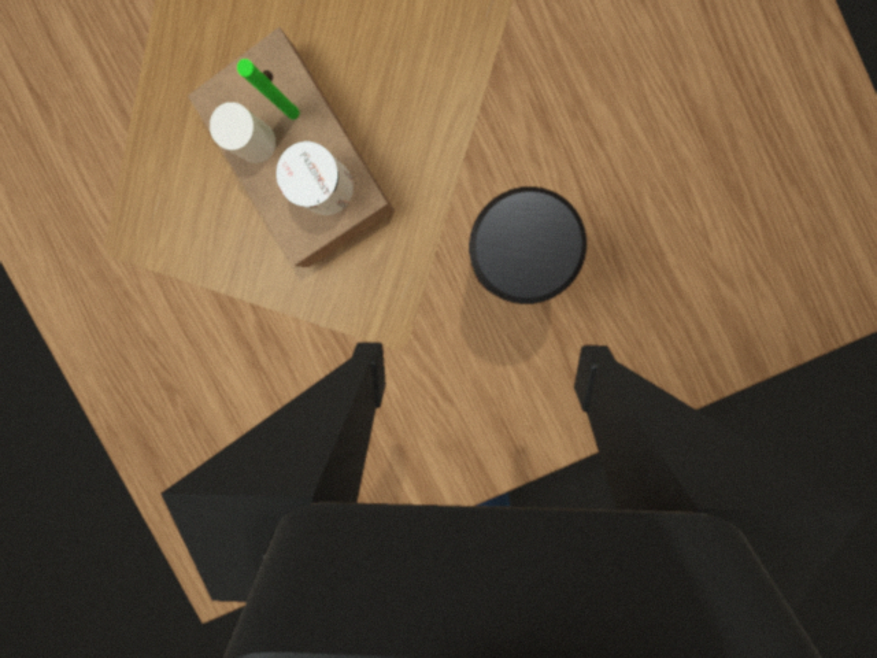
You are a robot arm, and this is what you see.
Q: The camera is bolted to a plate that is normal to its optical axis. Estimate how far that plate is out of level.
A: Approximately 8°.
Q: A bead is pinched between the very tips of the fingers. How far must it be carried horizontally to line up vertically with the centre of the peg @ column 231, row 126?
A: Approximately 226 mm.
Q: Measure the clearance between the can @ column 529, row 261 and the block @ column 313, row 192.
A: Approximately 73 mm.
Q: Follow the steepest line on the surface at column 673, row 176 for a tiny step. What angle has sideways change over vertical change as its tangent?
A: Approximately 90°.
